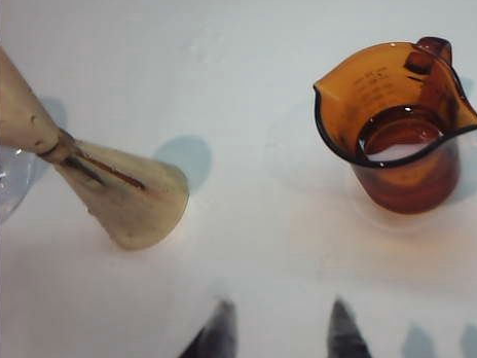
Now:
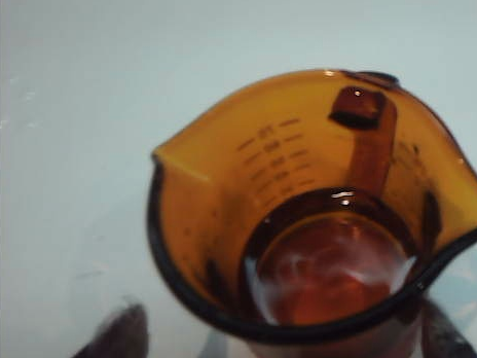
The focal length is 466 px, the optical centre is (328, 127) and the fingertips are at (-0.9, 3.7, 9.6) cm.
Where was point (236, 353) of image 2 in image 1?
[353, 189]
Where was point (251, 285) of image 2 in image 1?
[361, 155]
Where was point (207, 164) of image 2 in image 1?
[339, 91]
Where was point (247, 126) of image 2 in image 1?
[359, 71]
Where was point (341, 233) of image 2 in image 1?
[413, 129]
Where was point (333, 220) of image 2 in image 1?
[409, 125]
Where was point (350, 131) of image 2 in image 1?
[415, 74]
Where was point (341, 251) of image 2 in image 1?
[412, 138]
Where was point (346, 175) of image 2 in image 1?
[415, 98]
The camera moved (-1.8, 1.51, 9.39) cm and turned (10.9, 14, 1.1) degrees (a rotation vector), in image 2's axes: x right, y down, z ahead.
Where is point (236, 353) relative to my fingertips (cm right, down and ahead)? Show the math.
Match in image 1: (353, 189)
Lens distortion: small
Corrected for the turn = (353, 189) rotated by (-10.9, -14, -1.1) degrees = (238, 286)
Parallax in y = 286 - 353 = -67 px
Pixels from centre = 286 - 127 = 159 px
Depth = (focal length * move down - pixels from centre * move ahead) / parallax = (466 * 1.51 - 159 * 9.39) / (-67) = (703.66 - 1493.01) / (-67) = -789.35 / (-67) = 11.8 cm
Right of the camera = (x - centre x) * depth / focal length = (236 - 328) * 11.8 / 466 = -2.3 cm
Down from the camera = (y - centre y) * depth / focal length = (353 - 127) * 11.8 / 466 = 5.7 cm
From the fingertips = (right, down, depth) - fingertips = (-2.3, 5.7, 11.8) - (-0.9, 3.7, 9.6) = (-1.4, 2.0, 2.2) cm
Would the fingertips close on that exact spot? no
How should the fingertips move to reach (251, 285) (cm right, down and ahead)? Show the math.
Match in image 1: (361, 155)
Lens distortion: small
Corrected for the turn = (361, 155) rotated by (-10.9, -14, -1.1) degrees = (247, 248)
Parallax in y = 248 - 285 = -37 px
Pixels from centre = 248 - 127 = 121 px
Depth = (focal length * move down - pixels from centre * move ahead) / parallax = (466 * 1.51 - 121 * 9.39) / (-37) = (703.66 - 1136.19) / (-37) = -432.53 / (-37) = 11.7 cm
Right of the camera = (x - centre x) * depth / focal length = (251 - 328) * 11.7 / 466 = -1.9 cm
Down from the camera = (y - centre y) * depth / focal length = (285 - 127) * 11.7 / 466 = 4.0 cm
From the fingertips = (right, down, depth) - fingertips = (-1.9, 4.0, 11.7) - (-0.9, 3.7, 9.6) = (-1.0, 0.3, 2.1) cm
Would the fingertips close on that exact spot? no
